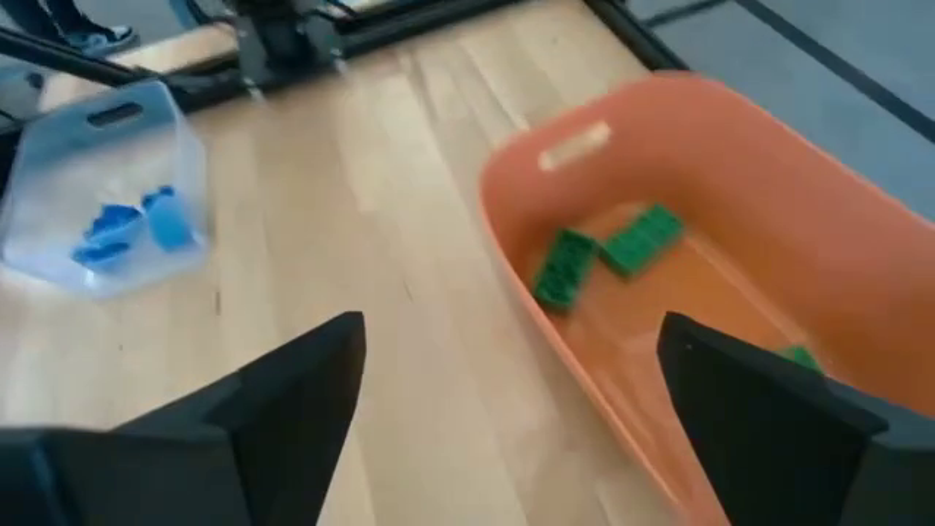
**How wide does the green block at (570, 260) measure in centimeters?**
3.3 cm

**Quick one: depth of the green block at (570, 260) in centimeters?**
36.6 cm

